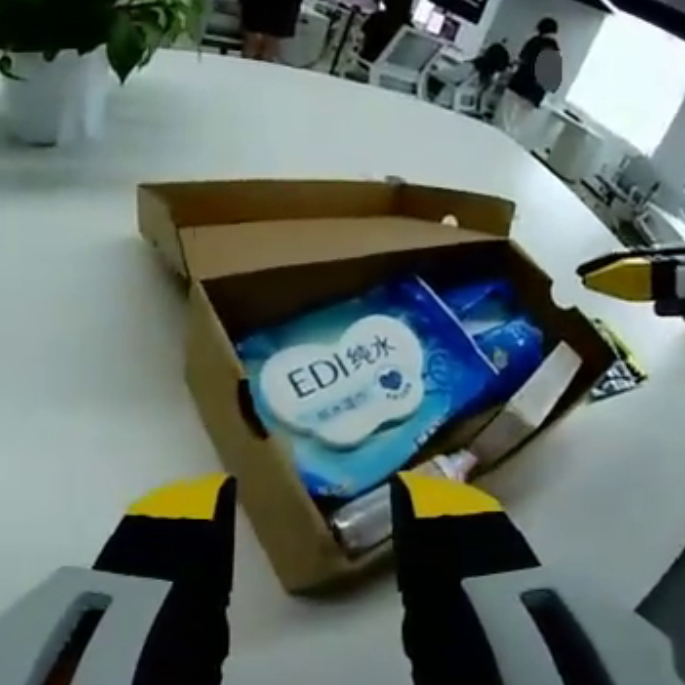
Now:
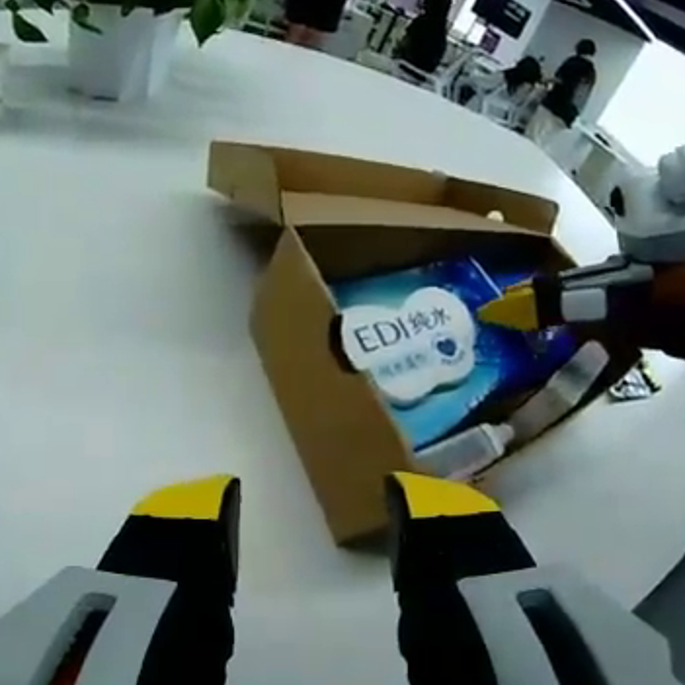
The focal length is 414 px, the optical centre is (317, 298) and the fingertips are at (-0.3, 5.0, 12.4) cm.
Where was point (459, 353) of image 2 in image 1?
[405, 386]
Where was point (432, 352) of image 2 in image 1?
[374, 388]
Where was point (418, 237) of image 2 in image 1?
[350, 266]
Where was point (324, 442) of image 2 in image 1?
[259, 498]
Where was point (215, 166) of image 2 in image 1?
[141, 211]
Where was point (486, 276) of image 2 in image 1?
[435, 295]
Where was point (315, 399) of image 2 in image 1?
[242, 457]
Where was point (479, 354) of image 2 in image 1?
[429, 382]
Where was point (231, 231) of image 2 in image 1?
[163, 277]
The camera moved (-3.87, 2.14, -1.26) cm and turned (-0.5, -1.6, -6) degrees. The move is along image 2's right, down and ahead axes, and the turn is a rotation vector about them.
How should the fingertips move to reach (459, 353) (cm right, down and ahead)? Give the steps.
Match in image 1: (405, 386)
Lens distortion: too large to triangulate
Depth ≈ 26.4 cm
Right of the camera ≈ 9.5 cm
Down from the camera ≈ 3.7 cm
Offset = (right, down, depth) - fingertips = (9.5, 3.7, 26.4) - (-0.3, 5.0, 12.4) = (9.8, -1.3, 14.0) cm
Would the fingertips close on that exact spot? no
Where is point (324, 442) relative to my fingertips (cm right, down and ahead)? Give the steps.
Match in image 1: (259, 498)
Lens distortion: too large to triangulate
Depth ≈ 19.8 cm
Right of the camera ≈ 0.4 cm
Down from the camera ≈ 7.2 cm
Offset = (right, down, depth) - fingertips = (0.4, 7.2, 19.8) - (-0.3, 5.0, 12.4) = (0.7, 2.2, 7.4) cm
Would the fingertips close on that exact spot? no
